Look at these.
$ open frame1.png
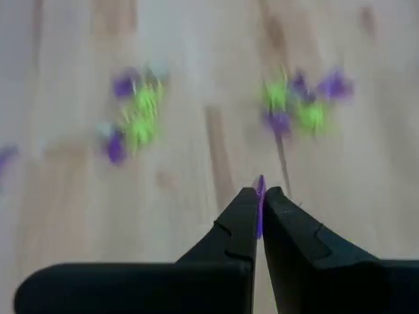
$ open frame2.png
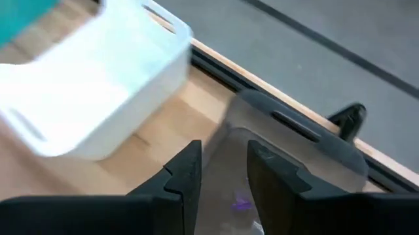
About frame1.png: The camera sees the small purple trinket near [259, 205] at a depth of 91 millimetres.
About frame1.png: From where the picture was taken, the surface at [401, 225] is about 153 millimetres away.
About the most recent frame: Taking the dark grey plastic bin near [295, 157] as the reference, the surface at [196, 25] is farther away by 1164 millimetres.
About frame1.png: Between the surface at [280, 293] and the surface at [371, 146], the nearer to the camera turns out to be the surface at [280, 293].
